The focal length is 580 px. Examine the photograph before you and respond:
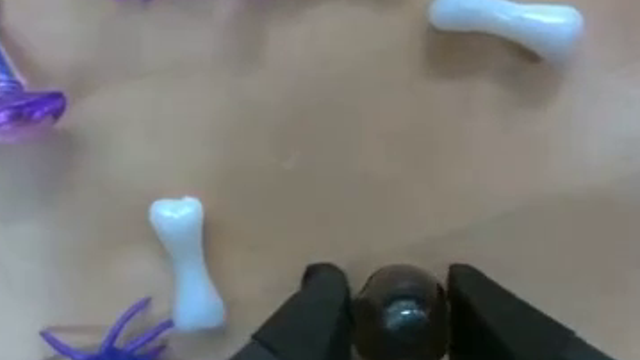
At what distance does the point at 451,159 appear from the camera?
9.7cm

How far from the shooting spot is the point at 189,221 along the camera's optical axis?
10.0cm

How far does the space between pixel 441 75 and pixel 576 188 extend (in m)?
0.031

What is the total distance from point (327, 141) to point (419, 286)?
2.9 cm

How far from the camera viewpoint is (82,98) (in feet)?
0.321

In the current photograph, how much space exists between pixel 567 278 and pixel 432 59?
0.046 metres

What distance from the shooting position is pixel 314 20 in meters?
0.093

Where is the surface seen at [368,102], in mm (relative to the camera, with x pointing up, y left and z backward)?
(13, -8, -96)

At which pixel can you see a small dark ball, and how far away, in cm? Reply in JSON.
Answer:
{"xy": [396, 323], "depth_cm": 9.3}

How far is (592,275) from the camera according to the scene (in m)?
0.100

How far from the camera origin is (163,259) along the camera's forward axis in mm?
103

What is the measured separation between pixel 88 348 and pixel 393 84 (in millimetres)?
73

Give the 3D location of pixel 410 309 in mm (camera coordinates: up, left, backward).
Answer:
(-21, -15, -94)

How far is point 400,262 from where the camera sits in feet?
0.333

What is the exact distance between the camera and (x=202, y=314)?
10.5 cm
